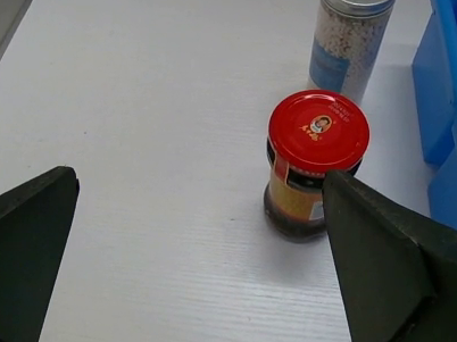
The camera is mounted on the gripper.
Measured at the fingertips, my distance to the red-lidded jar is 16.1 cm.
